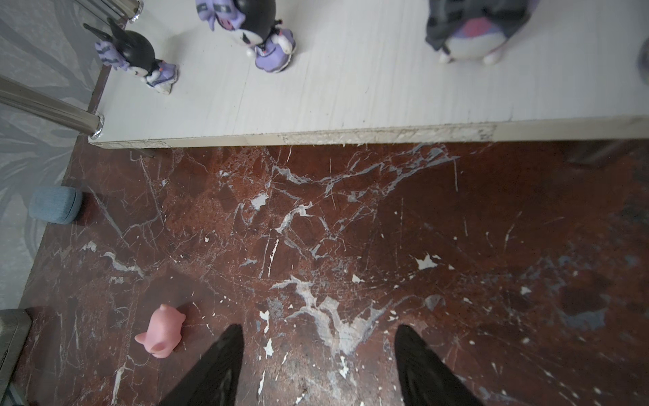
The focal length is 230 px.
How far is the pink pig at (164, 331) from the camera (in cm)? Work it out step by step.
Physical span ~ 3.4 cm
Edges: (150, 321), (178, 342)
Apparent span = sqrt((178 - 150)**2 + (342 - 321)**2) = 35 px
Distance = focal length * physical span / apparent span = 230 * 3.4 / 35 = 22.3 cm
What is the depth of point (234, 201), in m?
0.247
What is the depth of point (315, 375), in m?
0.171
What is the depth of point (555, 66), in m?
0.091
